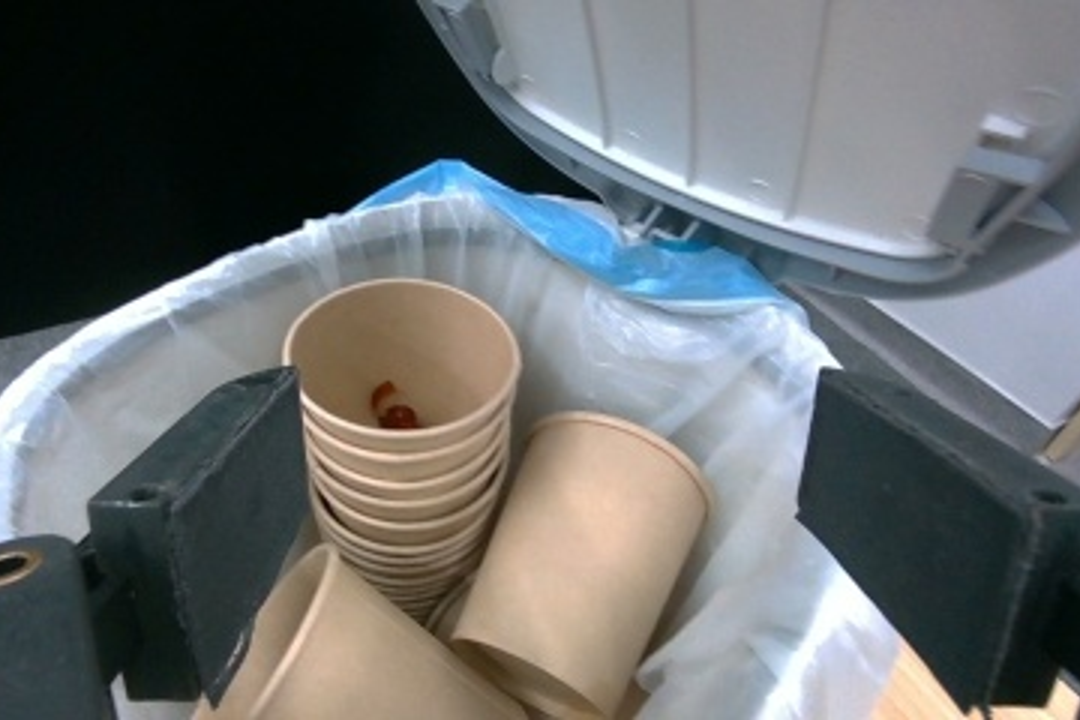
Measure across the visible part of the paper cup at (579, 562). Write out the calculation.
Real span ≈ 5.7 cm
Edge pixels: (499, 525), (665, 603)
Span in the image = √((665 − 499)² + (603 − 525)²) = 183 px
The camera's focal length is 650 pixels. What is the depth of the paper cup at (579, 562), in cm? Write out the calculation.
Distance from the camera = focal length × real span / span in the image = 650 × 5.7 / 183 = 20.2 cm
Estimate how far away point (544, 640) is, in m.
0.186
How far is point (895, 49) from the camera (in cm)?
13.0
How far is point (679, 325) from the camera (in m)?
0.212
